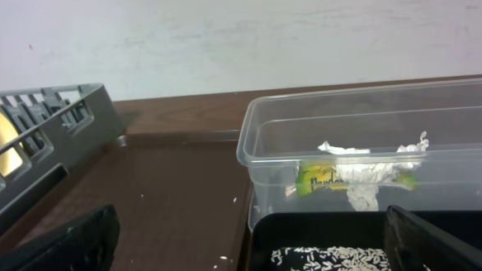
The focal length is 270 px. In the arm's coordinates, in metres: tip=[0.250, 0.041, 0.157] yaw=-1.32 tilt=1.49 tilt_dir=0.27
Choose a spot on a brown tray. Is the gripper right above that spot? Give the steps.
Brown tray: pixel (171, 178)
Where the gripper would land: below the picture
Offset right in the picture ≈ -0.143 m
Offset up in the picture ≈ 0.239 m
Picture right, in the arm's axes = (cos(yaw), sin(yaw)) = (cos(-1.32), sin(-1.32)) = (0.248, -0.969)
Picture up, in the arm's axes = (-sin(yaw), cos(yaw)) = (0.969, 0.248)
Move = offset right × picture right + offset up × picture up = -0.143 × (0.248, -0.969) + 0.239 × (0.969, 0.248) = (0.196, 0.198) m
New position = tip + move = (0.250, 0.041) + (0.196, 0.198) = (0.446, 0.239) m
Distance to move = √(0.196² + 0.198²) = 0.279 m
Lined up (within 0.02 m)? 0.279 ≥ 0.02, so no
